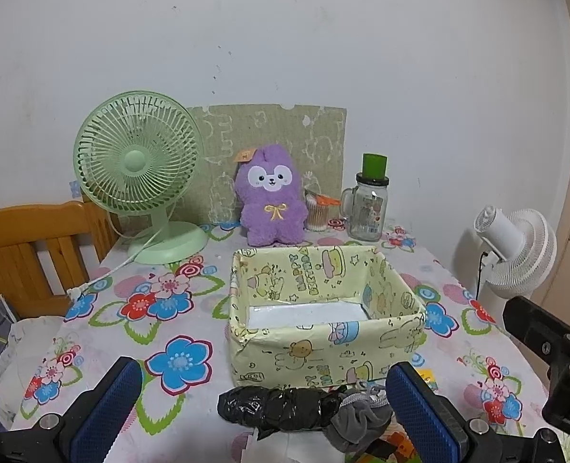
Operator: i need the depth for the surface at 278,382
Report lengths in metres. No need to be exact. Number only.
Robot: 0.28
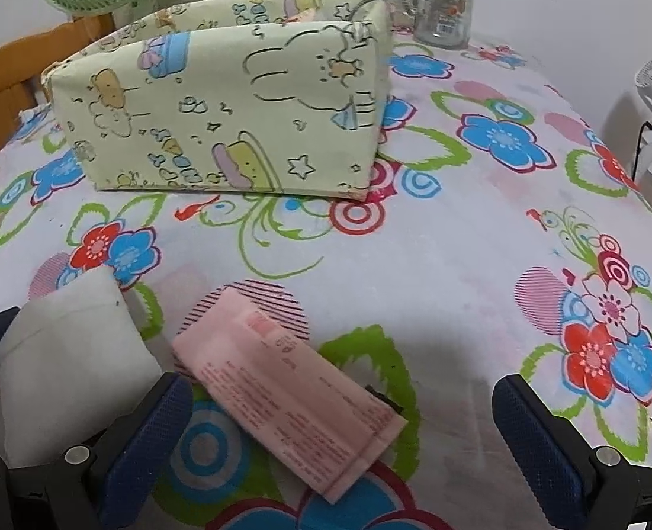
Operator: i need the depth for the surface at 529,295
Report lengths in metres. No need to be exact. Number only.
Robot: 0.15
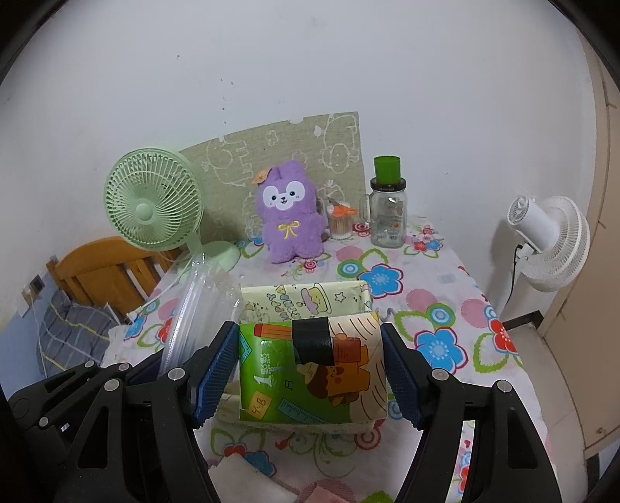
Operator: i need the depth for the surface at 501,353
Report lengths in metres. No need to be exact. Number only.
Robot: 0.23
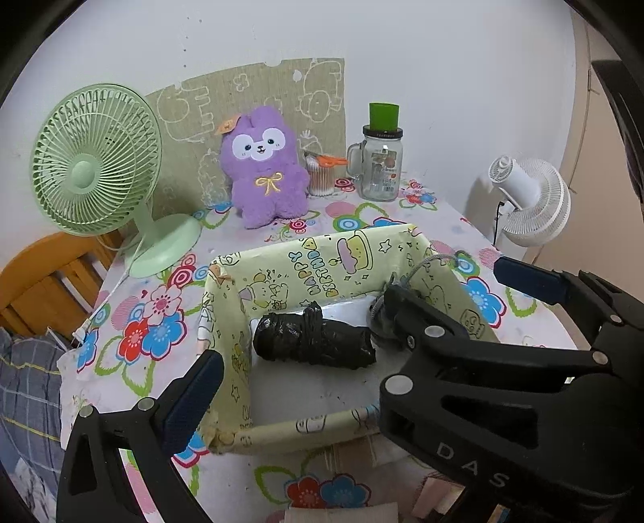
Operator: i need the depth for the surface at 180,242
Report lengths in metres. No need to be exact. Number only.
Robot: 0.37
